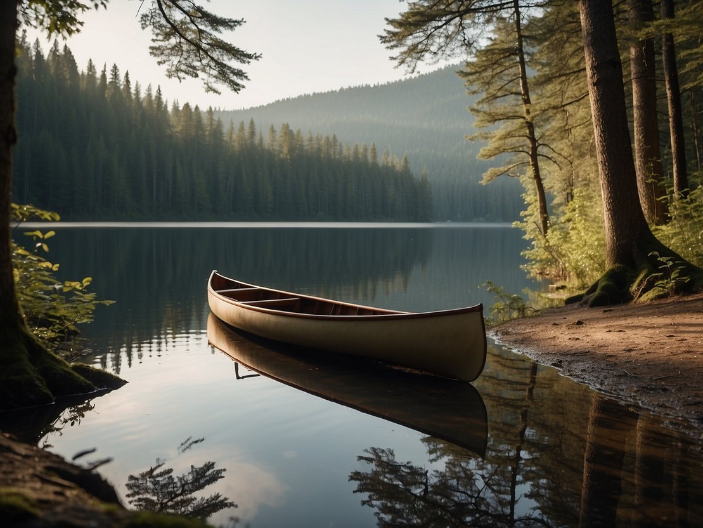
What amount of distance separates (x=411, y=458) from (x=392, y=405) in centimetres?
172

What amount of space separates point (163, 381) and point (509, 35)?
52.0ft

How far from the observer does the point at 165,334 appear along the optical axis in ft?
39.5

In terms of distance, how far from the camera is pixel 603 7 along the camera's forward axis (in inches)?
423

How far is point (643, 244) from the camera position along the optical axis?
10.8m

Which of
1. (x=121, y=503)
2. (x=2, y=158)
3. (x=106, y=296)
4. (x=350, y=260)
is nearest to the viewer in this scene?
(x=121, y=503)

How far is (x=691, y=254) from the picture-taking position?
1084 cm

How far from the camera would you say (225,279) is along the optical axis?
49.9 ft

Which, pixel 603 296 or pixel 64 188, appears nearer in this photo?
pixel 603 296

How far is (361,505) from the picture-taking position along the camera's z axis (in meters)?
4.25

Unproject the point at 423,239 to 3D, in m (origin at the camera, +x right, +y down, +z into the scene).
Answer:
(7.13, -2.43, 55.82)

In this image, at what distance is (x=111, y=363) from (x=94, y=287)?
1004 cm

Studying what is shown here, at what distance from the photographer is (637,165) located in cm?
1233

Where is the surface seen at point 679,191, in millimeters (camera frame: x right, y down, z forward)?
(6861, -1505, 11751)

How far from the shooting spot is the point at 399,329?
7992 millimetres

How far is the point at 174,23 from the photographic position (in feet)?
28.6

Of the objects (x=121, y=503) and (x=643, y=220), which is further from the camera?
(x=643, y=220)

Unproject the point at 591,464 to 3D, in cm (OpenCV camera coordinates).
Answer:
(200, 168, 468)

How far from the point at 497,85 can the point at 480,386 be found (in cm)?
1415

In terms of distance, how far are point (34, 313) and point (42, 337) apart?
84 cm

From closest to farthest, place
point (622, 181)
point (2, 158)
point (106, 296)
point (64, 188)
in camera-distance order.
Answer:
point (2, 158) → point (622, 181) → point (106, 296) → point (64, 188)

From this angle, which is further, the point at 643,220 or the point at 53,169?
the point at 53,169

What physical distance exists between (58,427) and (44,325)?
14.7 feet
